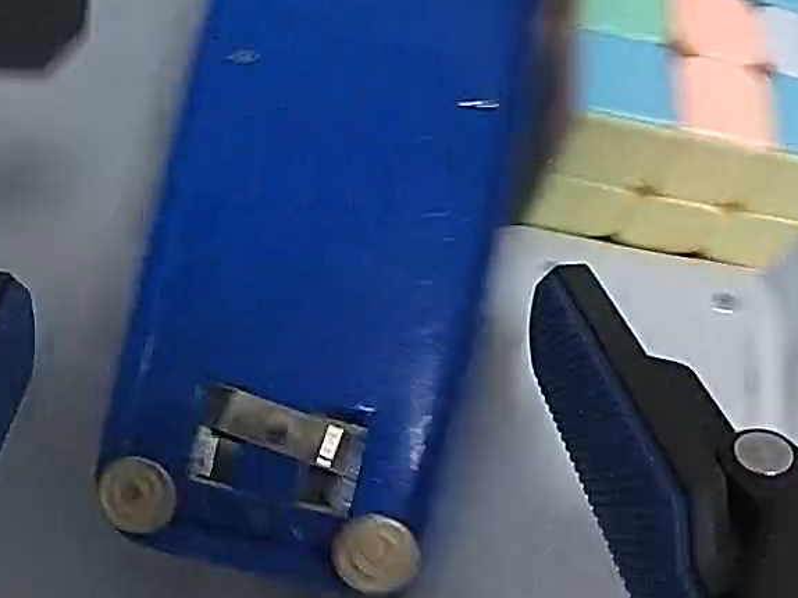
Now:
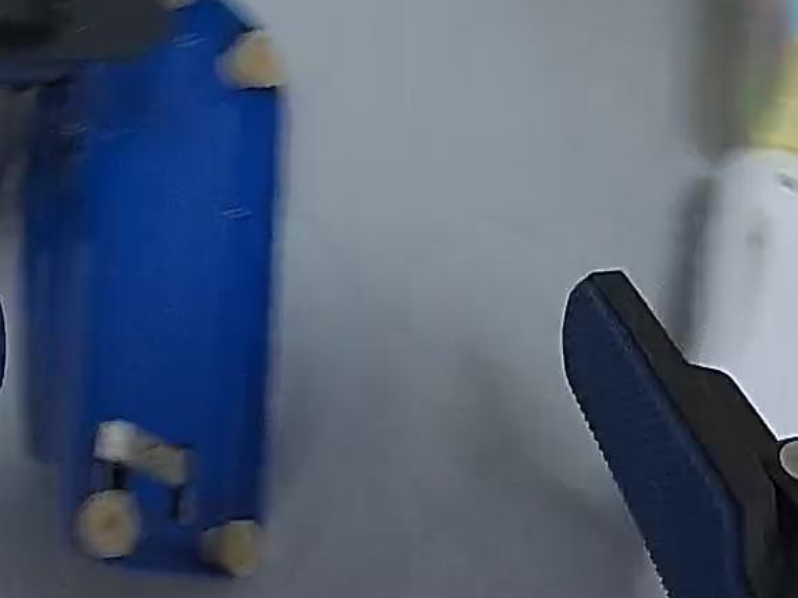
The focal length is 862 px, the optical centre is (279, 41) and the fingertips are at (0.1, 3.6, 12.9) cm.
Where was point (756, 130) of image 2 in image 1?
[522, 207]
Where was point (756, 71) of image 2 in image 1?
[528, 139]
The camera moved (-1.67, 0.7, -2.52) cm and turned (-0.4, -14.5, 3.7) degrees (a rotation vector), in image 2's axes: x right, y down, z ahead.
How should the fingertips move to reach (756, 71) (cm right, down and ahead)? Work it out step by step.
Match in image 1: (528, 139)
Lens distortion: large, but it mostly cancels out here
Without the rotation = (528, 139) rotated by (0.4, 14.5, -3.7) degrees = (795, 118)
Disparity in y = 118 - 71 = 47 px
Pixels from centre = 118 - 41 = 77 px
Depth = (focal length × move down - pixels from centre × move ahead) / disparity = (862 × 0.7 - 77 × (-2.52)) / 47 = (603.4 - (-194.04)) / 47 = 797.44 / 47 = 17.0 cm
Right of the camera ≈ 10.6 cm
Down from the camera ≈ 0.7 cm
From the fingertips = (right, down, depth) - fingertips = (10.6, 0.7, 17.0) - (0.1, 3.6, 12.9) = (10.5, -2.9, 4.1) cm
Between the fingers? no
